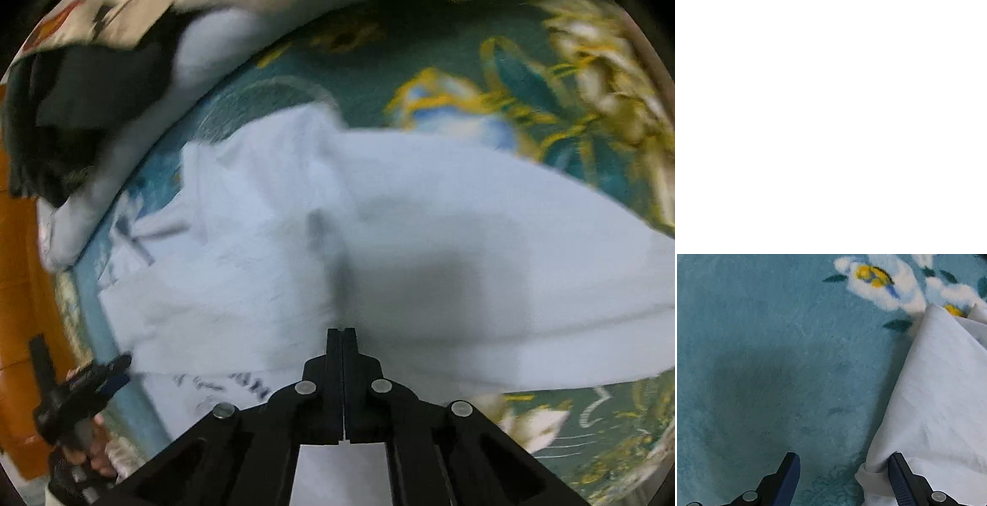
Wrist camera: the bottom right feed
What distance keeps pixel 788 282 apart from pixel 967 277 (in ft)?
0.502

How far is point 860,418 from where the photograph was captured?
13.8 centimetres

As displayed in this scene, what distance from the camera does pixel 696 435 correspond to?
0.137m

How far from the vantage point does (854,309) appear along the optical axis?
140 millimetres

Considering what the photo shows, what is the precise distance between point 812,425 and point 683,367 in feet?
0.395

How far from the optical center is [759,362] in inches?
5.49

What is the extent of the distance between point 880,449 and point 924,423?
3.1 cm

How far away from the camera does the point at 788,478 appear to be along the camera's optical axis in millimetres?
90

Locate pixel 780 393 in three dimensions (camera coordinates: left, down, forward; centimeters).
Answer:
(3.6, 0.9, 13.9)

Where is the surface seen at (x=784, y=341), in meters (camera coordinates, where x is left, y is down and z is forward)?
(0.034, -0.027, 0.140)

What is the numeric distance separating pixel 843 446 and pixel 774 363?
76 millimetres

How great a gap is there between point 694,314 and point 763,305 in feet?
0.216

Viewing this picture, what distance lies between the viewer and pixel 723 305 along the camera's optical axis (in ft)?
0.458

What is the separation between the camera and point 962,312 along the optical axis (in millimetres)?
138

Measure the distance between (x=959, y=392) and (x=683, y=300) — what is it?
236 millimetres

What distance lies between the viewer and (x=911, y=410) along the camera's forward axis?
11.1cm

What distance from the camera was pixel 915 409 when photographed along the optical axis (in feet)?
0.365

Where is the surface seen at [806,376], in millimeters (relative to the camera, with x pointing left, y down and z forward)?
(18, -3, 139)
